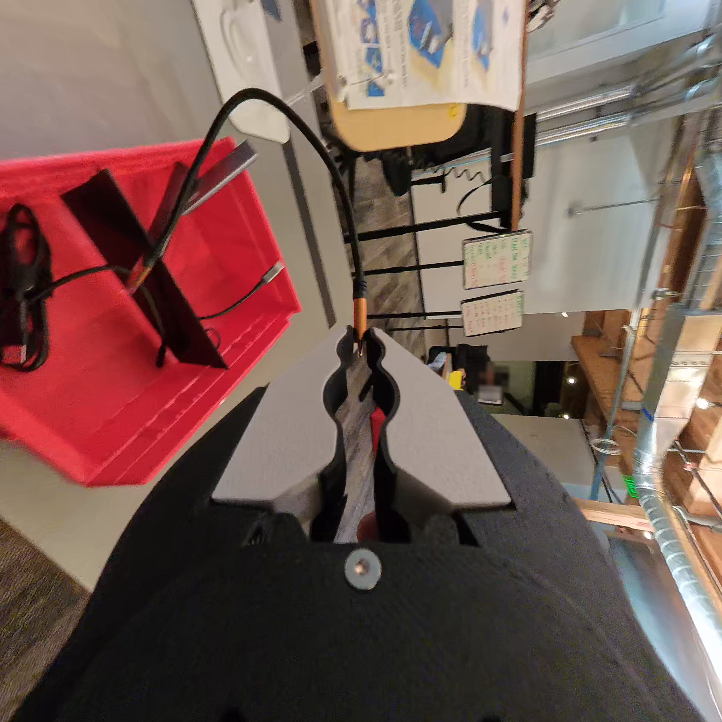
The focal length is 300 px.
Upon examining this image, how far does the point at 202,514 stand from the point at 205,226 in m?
0.42

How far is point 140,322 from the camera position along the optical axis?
329 mm

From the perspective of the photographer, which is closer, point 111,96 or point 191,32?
point 111,96

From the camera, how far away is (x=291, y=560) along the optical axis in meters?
0.05

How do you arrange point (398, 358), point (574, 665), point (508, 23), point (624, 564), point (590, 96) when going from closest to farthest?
point (574, 665) < point (398, 358) < point (508, 23) < point (590, 96) < point (624, 564)

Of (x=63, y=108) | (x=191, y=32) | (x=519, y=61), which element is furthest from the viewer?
(x=519, y=61)

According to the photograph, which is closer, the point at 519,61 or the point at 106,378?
the point at 106,378

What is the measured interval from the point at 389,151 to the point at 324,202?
1.18m

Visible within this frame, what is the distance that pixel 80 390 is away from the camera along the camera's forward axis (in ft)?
0.92

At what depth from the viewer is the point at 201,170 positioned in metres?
0.34

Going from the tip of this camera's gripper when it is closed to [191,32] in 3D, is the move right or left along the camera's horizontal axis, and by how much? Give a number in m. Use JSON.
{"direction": "left", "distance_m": 0.221}

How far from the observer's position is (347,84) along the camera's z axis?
412mm

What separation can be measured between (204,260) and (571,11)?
14.173 ft

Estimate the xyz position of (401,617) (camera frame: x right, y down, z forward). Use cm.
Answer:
(0.6, 3.8, 4.4)

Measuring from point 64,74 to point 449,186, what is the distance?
4524mm

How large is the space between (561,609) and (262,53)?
749 millimetres

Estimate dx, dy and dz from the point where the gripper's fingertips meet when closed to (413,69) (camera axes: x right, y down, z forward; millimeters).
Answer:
(78, -418, 298)

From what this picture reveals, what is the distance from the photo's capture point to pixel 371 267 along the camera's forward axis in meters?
3.01

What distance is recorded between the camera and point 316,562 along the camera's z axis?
0.05 meters

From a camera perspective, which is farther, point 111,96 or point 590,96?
point 590,96

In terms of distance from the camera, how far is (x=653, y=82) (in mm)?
2785

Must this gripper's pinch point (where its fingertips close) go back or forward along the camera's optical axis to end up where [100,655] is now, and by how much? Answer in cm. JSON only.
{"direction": "back", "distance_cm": 11.1}

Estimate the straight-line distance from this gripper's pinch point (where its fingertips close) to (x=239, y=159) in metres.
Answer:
0.29

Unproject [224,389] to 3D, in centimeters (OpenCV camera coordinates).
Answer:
(-14.2, 2.9, 31.6)

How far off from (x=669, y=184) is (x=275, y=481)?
5.07 metres

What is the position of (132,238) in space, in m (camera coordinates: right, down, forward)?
(-0.196, -0.105, 0.260)

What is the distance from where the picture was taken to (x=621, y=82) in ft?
10.33
